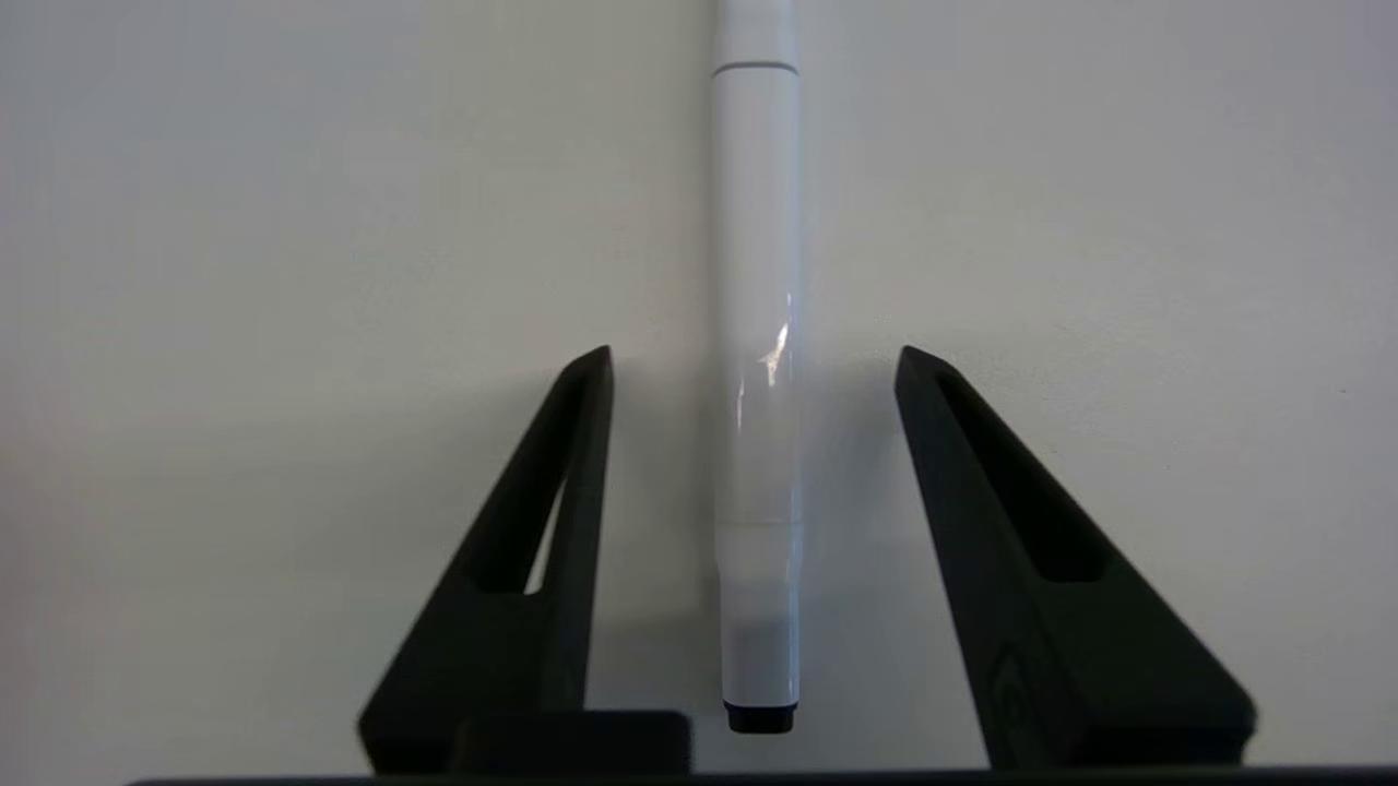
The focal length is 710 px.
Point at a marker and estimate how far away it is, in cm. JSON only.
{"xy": [755, 42], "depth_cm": 13.7}
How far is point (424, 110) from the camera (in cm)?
15.0
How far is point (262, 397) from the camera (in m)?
0.146
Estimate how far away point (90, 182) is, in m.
0.150
